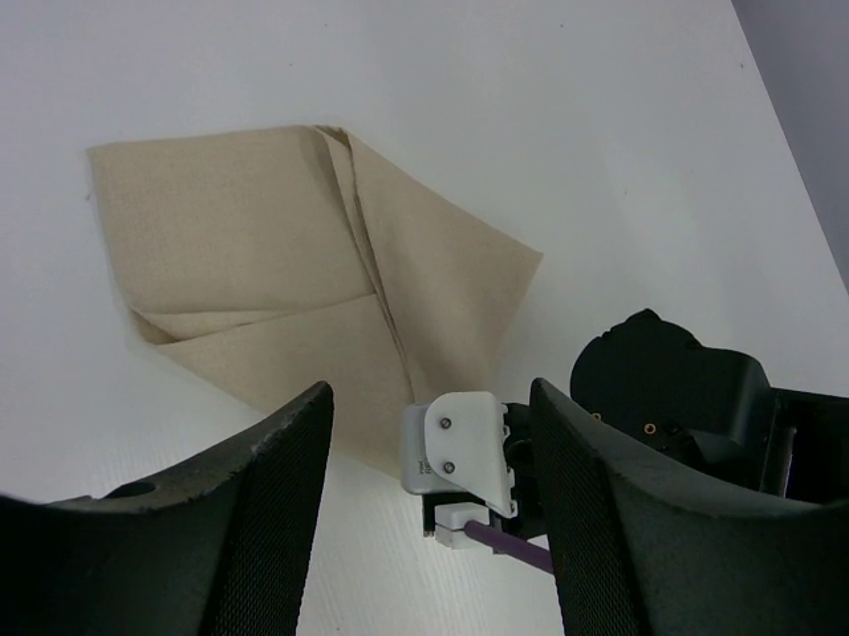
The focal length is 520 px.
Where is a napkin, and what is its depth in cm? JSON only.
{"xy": [293, 265], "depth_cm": 41.6}
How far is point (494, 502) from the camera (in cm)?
23.5
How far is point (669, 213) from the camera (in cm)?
56.5
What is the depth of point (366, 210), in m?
0.443
